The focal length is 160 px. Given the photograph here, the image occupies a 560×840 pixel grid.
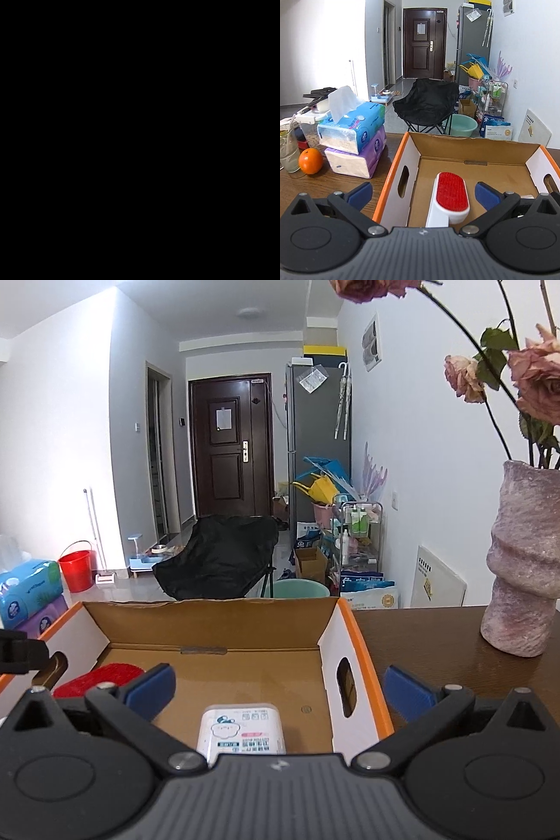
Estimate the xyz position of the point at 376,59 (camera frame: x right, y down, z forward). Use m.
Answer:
(-0.801, -1.470, 2.604)

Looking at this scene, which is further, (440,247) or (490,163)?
(490,163)

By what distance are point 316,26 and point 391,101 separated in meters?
2.065

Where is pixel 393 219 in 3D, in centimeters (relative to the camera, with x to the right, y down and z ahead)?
(-3.8, 11.0, 20.3)

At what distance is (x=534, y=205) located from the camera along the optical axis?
0.221 ft

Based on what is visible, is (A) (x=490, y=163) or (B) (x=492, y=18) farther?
(B) (x=492, y=18)

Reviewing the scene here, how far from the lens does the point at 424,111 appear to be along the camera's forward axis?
4.888 feet

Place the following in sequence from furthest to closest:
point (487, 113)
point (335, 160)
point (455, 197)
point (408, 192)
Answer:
point (487, 113) > point (335, 160) > point (408, 192) > point (455, 197)

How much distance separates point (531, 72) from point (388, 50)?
3131mm

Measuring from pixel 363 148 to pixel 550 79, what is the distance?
1243 mm

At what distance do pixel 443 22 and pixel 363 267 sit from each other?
4614 millimetres

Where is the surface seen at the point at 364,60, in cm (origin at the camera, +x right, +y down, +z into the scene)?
(-85.8, -123.5, 218.1)

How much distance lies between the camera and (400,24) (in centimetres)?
341.5

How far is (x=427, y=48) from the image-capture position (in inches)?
151.40

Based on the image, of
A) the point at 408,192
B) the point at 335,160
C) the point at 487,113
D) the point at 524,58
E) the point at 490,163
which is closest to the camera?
the point at 408,192

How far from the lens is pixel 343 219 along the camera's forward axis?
0.224 feet

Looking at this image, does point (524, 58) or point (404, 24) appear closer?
point (524, 58)

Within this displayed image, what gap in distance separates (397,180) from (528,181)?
29.6cm

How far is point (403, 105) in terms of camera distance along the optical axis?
1.461 meters

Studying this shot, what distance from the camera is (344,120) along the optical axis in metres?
0.276

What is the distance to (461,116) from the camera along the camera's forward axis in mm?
1889

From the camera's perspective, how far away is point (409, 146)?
32.5cm

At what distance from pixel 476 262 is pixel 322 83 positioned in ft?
10.450
